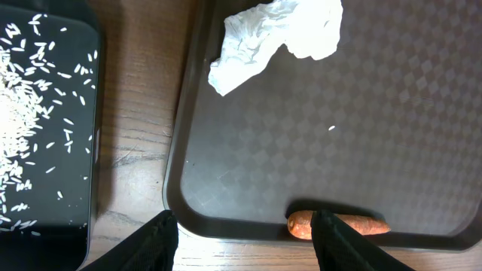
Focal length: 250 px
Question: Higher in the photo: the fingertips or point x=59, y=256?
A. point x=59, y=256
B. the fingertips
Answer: B. the fingertips

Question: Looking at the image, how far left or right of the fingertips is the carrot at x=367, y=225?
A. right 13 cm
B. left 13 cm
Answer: A. right 13 cm

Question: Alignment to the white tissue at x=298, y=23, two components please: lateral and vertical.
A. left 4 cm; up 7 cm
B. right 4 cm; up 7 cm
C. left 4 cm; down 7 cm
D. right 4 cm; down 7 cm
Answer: B. right 4 cm; up 7 cm

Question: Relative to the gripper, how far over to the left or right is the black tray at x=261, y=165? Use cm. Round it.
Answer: Right 2 cm.

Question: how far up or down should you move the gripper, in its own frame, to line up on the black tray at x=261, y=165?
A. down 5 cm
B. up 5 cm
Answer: A. down 5 cm

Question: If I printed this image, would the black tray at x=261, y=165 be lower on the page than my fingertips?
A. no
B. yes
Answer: A. no

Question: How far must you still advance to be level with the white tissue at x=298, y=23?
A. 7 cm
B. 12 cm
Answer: B. 12 cm

